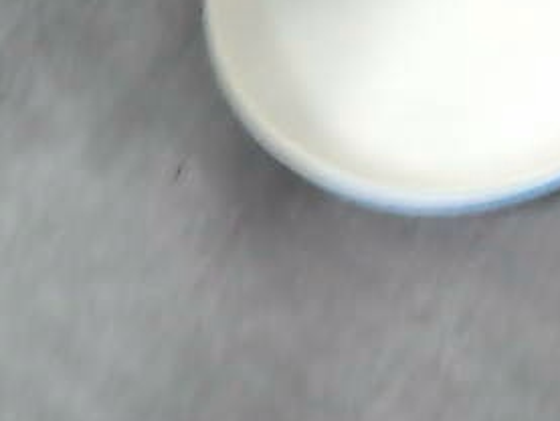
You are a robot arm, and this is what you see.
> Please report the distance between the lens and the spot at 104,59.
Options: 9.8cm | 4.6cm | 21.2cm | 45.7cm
45.7cm
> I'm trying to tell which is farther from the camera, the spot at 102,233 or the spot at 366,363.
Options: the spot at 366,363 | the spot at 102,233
the spot at 102,233
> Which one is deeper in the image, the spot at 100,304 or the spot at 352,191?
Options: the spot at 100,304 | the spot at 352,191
the spot at 100,304
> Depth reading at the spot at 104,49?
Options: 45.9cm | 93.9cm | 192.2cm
45.9cm
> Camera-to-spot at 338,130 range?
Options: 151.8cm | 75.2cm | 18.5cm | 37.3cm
37.3cm
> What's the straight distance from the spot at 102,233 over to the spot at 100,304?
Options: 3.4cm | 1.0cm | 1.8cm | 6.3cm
3.4cm
